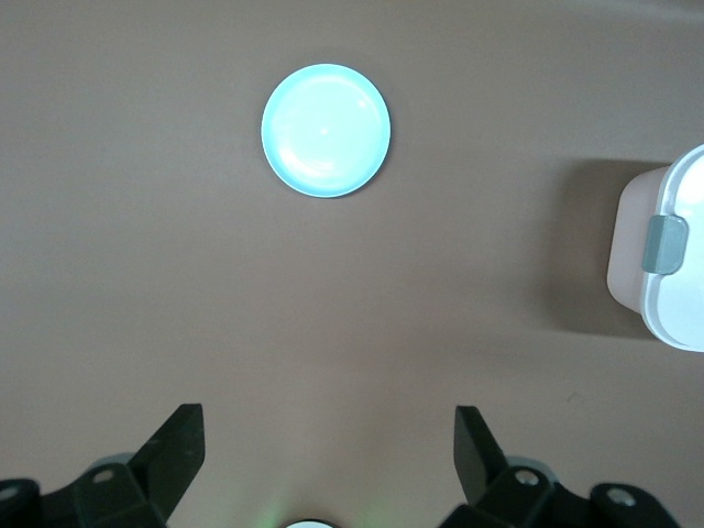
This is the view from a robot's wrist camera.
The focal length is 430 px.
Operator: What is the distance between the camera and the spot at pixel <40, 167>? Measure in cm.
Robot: Roughly 65.6 cm.
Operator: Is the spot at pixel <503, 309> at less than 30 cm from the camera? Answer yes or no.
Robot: no
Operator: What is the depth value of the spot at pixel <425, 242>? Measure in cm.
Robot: Approximately 63.9 cm.
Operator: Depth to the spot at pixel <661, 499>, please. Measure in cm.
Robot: It's about 67.4 cm away.
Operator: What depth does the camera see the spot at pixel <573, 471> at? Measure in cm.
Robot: 67.5 cm from the camera.
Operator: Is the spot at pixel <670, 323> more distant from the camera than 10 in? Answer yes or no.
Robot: yes
